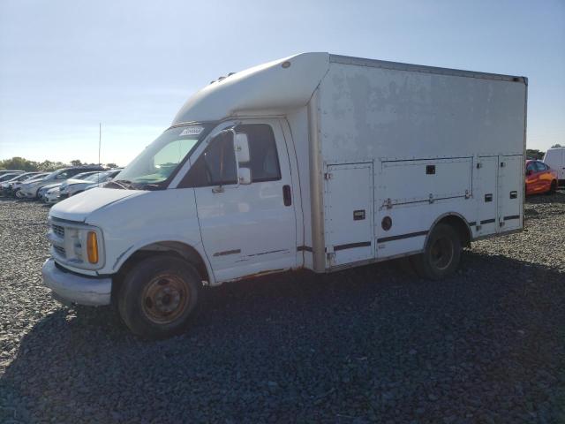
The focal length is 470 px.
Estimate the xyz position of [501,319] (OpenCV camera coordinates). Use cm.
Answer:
(247, 121, 527)

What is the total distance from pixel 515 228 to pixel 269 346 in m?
5.21

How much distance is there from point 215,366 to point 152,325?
3.10 feet

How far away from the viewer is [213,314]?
225 inches

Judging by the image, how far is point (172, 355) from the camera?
4637 millimetres

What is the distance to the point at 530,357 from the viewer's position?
4316 millimetres

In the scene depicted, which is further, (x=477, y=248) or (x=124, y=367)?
(x=477, y=248)

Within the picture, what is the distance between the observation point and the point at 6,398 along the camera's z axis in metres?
3.90

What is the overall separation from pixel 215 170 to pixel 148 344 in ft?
6.51

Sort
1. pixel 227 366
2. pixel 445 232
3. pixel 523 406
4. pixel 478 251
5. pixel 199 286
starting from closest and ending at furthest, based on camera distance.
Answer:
1. pixel 523 406
2. pixel 227 366
3. pixel 199 286
4. pixel 445 232
5. pixel 478 251

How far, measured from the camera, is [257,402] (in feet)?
12.2

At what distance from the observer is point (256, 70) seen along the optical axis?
5531 millimetres

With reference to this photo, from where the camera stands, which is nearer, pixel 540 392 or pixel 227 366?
pixel 540 392

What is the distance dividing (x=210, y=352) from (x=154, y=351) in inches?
23.1

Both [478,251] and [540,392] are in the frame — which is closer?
[540,392]

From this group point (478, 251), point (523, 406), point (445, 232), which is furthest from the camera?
point (478, 251)

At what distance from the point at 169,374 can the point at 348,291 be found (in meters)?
3.02

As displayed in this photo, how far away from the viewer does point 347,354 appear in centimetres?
452

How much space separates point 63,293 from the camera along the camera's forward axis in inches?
191

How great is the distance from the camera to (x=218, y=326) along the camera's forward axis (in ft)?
17.6

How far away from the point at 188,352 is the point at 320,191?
2331mm

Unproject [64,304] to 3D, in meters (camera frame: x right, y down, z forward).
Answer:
(-2.33, 0.99, 5.01)

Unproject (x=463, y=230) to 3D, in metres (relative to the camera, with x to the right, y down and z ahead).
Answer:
(2.80, 0.28, 7.23)
